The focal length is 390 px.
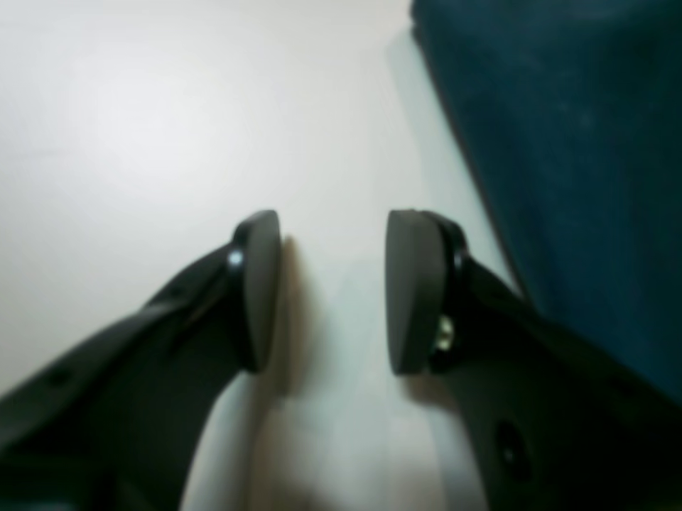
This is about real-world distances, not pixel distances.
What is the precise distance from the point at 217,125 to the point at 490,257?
0.313 feet

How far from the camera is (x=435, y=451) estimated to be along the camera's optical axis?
11.5 cm

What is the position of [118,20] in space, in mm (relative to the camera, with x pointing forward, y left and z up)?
(120, 70, 74)

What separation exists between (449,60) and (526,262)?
0.067 m

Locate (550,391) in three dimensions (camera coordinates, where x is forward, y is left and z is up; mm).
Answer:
(61, -33, -22)

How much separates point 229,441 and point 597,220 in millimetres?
135

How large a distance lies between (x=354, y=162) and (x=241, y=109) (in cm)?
3.9

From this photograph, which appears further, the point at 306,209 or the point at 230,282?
the point at 306,209

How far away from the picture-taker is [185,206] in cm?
11.6

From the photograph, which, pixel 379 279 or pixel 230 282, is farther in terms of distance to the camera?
pixel 379 279

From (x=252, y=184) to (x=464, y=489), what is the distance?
11.3cm

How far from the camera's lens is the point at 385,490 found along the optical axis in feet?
0.370

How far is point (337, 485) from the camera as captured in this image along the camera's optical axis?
0.112m

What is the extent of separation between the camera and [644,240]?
5.16 inches

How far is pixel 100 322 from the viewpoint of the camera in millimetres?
110

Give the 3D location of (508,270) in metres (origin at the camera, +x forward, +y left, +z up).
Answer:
(0.124, -0.054, -0.005)

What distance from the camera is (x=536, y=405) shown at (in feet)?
0.211

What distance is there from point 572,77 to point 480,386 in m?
0.114

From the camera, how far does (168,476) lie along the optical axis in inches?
2.77

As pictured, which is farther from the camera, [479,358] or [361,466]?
[361,466]

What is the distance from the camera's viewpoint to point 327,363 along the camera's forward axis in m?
0.115
